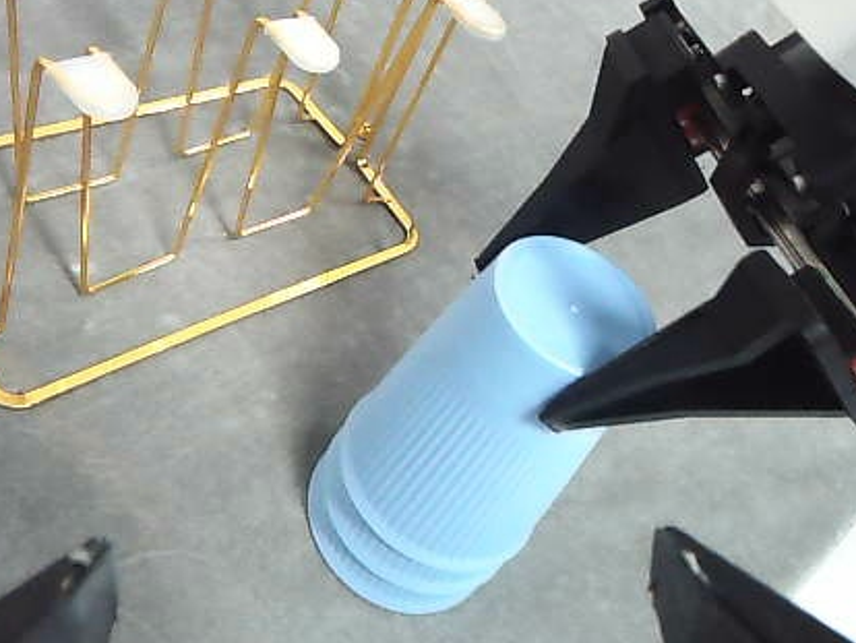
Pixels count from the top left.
[request] how wide the blue ribbed cup located at (x=441, y=470) is? Roughly is fine. Reply in plain English.
[reply] The blue ribbed cup located at (x=441, y=470) has a width of 3in.
[request] closest to cam between the blue ribbed cup located at (x=441, y=470) and the white-tipped prong located at (x=474, y=13)? Reply in plain English.
[reply] The blue ribbed cup located at (x=441, y=470) and the white-tipped prong located at (x=474, y=13) differ in depth, and the closer of them is the blue ribbed cup.
